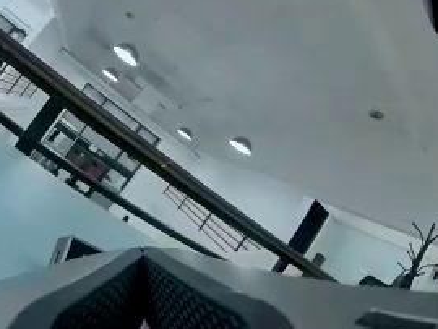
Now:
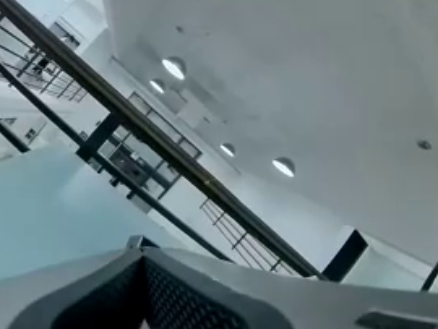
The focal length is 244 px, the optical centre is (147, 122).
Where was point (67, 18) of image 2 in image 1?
[12, 9]
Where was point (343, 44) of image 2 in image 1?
[292, 22]
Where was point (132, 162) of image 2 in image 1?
[91, 155]
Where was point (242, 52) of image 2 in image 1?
[193, 35]
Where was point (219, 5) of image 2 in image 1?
out of view
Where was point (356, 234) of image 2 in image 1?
[316, 204]
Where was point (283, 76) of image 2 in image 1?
[234, 58]
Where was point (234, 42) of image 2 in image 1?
[185, 26]
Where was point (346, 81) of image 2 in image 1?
[296, 59]
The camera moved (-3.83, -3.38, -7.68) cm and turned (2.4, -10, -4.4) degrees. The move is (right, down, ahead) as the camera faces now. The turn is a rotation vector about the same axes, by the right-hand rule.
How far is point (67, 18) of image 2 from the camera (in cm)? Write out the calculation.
Same point in image 1: (12, 9)
Lens distortion: too large to triangulate
Depth by eye ~ 518.1 cm
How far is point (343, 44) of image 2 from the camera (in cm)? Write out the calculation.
Same point in image 1: (292, 22)
Lens distortion: too large to triangulate
Depth by eye ~ 239.3 cm
